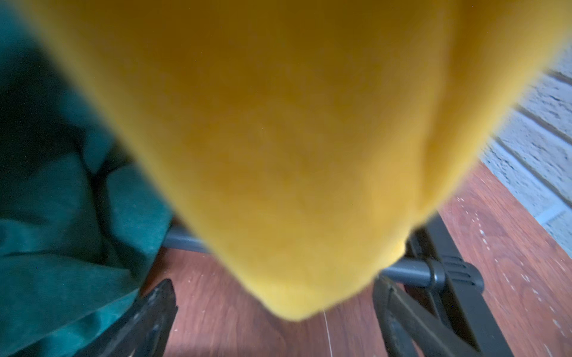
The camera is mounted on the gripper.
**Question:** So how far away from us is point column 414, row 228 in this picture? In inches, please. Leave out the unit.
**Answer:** 7.2

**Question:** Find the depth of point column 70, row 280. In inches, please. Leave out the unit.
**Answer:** 4.2

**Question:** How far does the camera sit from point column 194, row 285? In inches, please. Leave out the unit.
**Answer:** 6.5

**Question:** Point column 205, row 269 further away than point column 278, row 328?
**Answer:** yes

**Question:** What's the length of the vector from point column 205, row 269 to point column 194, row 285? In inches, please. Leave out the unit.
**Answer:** 0.5

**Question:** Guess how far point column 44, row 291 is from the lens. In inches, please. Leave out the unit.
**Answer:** 3.8

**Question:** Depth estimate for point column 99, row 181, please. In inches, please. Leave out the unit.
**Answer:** 6.4

